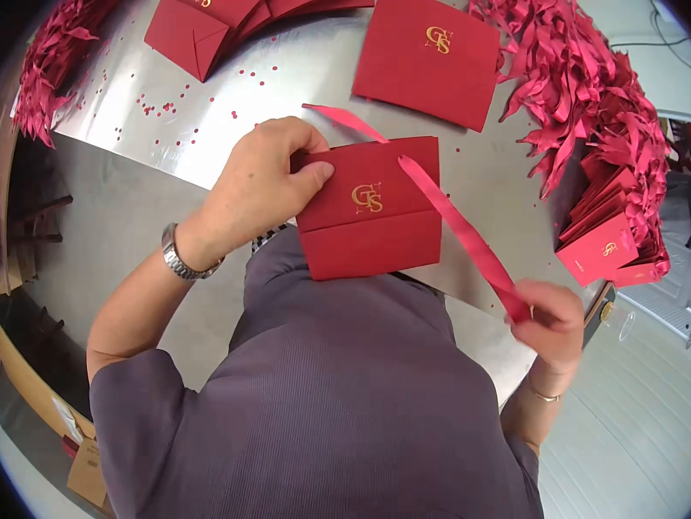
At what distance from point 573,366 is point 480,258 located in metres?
0.172

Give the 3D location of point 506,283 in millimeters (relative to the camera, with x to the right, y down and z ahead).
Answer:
(134, 18, 191)

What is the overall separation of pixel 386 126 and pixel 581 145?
34.7 centimetres

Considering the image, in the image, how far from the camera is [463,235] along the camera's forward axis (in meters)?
0.202

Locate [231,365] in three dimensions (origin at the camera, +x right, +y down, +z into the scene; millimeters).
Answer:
(-92, 82, 185)

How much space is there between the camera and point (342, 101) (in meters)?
0.241

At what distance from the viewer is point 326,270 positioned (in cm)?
27.4

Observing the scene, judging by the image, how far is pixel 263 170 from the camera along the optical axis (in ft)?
0.546

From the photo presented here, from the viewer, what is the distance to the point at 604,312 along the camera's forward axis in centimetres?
36.4

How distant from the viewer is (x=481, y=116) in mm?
222

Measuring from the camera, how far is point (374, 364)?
0.625 feet

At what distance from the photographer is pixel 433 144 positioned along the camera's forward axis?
0.214 m

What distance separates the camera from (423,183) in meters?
0.208

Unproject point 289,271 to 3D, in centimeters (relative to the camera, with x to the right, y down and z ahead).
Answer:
(-6.5, 1.4, 30.4)
